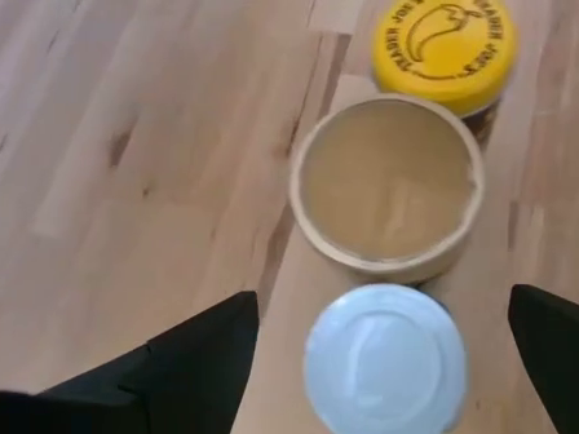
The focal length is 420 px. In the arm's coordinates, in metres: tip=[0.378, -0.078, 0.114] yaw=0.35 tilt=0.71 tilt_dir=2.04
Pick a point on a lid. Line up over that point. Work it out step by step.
Lid: pixel (384, 346)
Going straight down, the gripper lands at: (382, 315)
Offset right in the image: about 0.000 m
Offset up in the image: about -0.009 m
Image right, in the arm's axes = (cos(yaw), sin(yaw)) = (cos(0.35), sin(0.35)) = (0.939, 0.343)
Image up, in the arm's axes = (-sin(yaw), cos(yaw)) = (-0.343, 0.939)
Move = offset right * image right + offset up * image up = 0.000 * (0.939, 0.343) + (-0.009) * (-0.343, 0.939) = (0.003, -0.008) m
Target = tip + move = (0.378, -0.078) + (0.003, -0.008) = (0.381, -0.086) m
Distance to move = sqrt(0.003^2 + (-0.008)^2) = 0.009 m
Lined up before moving (within 0.02 m)? 0.009 < 0.02, so yes
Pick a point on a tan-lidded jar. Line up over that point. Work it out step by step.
Tan-lidded jar: pixel (387, 169)
Going straight down, the gripper lands at: (382, 315)
Offset right in the image: about 0.003 m
Offset up in the image: about 0.044 m
Image right, in the arm's axes = (cos(yaw), sin(yaw)) = (cos(0.35), sin(0.35)) = (0.939, 0.343)
Image up, in the arm's axes = (-sin(yaw), cos(yaw)) = (-0.343, 0.939)
Move = offset right * image right + offset up * image up = 0.003 * (0.939, 0.343) + 0.044 * (-0.343, 0.939) = (-0.012, 0.042) m
Target = tip + move = (0.378, -0.078) + (-0.012, 0.042) = (0.366, -0.036) m
Distance to move = sqrt((-0.012)^2 + 0.042^2) = 0.044 m
Lined up before moving (within 0.02 m)? 0.044 >= 0.02, so no
